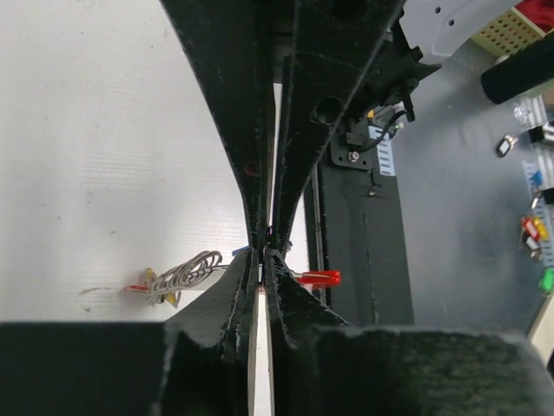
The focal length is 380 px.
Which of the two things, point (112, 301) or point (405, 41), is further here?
point (405, 41)

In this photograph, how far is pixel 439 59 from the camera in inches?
16.13

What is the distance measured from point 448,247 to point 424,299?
3.83 inches

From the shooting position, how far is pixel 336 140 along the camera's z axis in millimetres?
497

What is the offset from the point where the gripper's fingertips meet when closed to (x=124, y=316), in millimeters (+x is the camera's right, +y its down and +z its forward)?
(-133, 79, 186)

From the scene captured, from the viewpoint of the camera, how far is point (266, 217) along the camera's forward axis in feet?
0.46

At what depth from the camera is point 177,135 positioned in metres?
0.40

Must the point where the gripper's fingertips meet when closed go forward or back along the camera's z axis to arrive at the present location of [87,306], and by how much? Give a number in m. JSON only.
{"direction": "forward", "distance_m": 0.175}

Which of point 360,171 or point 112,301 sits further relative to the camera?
point 360,171

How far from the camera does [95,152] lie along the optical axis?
1.178 ft

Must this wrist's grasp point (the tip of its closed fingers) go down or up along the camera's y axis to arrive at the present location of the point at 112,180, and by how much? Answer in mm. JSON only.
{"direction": "up", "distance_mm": 46}

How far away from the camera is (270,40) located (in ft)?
0.30

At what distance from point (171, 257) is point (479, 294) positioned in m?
0.46

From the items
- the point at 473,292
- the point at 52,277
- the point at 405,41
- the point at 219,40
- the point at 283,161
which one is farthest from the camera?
the point at 473,292

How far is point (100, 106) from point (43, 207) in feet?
0.38

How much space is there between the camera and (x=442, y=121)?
62.6 centimetres

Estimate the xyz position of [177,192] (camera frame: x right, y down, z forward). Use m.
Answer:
(-0.104, -0.016, 0.387)

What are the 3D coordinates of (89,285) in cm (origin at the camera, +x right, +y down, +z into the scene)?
(-16.7, 6.9, 32.8)

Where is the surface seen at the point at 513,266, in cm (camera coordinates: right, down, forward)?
(38.7, 9.6, 62.0)

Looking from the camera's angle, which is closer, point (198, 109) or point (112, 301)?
point (112, 301)

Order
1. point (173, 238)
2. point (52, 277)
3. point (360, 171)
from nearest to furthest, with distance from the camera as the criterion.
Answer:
point (52, 277) < point (173, 238) < point (360, 171)

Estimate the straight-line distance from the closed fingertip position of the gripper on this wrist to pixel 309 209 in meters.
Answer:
0.32

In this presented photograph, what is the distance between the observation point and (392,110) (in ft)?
1.86

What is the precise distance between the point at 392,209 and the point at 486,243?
19.9 cm

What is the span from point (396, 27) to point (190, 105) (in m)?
0.24

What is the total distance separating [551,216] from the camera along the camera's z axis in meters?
0.71

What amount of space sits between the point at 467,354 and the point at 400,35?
1.421 feet
